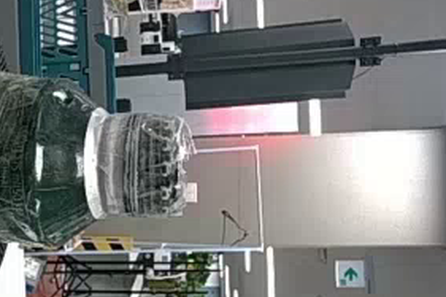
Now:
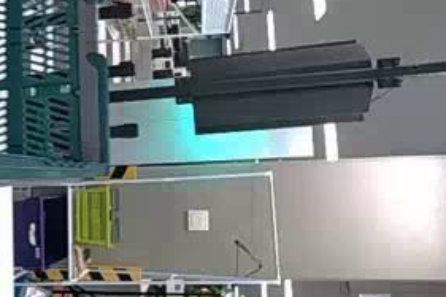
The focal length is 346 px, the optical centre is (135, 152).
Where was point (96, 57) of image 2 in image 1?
[102, 38]
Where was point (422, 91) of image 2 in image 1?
[402, 68]
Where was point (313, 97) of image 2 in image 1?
[299, 74]
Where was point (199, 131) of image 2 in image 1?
[189, 106]
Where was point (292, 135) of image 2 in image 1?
[278, 111]
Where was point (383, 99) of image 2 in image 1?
[364, 76]
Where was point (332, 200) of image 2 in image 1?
[313, 173]
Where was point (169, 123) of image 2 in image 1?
[160, 98]
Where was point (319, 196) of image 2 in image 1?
[302, 169]
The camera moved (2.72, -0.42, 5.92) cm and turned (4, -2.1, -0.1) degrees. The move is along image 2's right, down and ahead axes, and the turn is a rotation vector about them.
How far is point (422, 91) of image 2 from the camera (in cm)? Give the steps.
In image 1: (402, 68)
Lens distortion: too large to triangulate
Depth ≈ 228.9 cm
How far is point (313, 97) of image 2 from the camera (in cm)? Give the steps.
In image 1: (299, 74)
Lens distortion: small
Without the rotation = (299, 74) rotated by (-4, 2.1, 0.1) degrees = (313, 98)
Parallax in y = 98 - 97 = 1 px, too small to triangulate
Depth ≈ 139.7 cm
